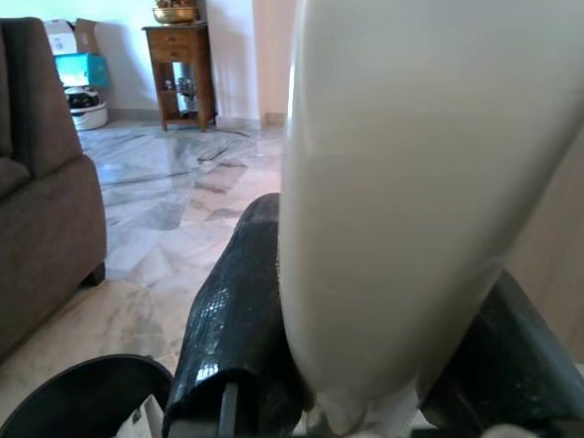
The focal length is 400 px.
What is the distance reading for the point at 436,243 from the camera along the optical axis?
6.7 cm

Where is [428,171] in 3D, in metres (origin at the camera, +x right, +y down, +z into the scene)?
(0.021, -0.007, 0.061)

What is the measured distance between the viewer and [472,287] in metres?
0.074

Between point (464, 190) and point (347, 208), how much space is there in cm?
1.8

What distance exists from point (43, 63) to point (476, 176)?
117.8 centimetres

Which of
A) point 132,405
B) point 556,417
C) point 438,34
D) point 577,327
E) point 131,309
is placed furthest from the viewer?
point 131,309

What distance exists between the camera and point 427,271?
0.070 m

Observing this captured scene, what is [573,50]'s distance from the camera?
0.052m

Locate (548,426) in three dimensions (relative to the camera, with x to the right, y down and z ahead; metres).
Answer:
(0.049, 0.039, 0.076)

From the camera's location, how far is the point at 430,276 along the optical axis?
0.071 m

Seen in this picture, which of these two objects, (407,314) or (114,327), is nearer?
(407,314)

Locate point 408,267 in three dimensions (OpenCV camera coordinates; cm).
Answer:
(2.0, 0.9, 7.0)

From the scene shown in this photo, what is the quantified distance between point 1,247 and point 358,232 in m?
1.049

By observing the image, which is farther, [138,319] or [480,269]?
[138,319]

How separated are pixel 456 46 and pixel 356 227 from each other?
0.101ft

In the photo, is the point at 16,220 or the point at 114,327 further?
the point at 114,327

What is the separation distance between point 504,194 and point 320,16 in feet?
0.127

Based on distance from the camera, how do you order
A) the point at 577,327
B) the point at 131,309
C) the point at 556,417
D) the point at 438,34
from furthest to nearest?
the point at 131,309 > the point at 577,327 > the point at 556,417 > the point at 438,34

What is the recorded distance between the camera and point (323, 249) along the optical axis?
7.2cm

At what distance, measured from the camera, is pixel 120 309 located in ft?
4.019

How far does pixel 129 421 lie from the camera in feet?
2.467

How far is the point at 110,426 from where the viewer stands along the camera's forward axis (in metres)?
0.771
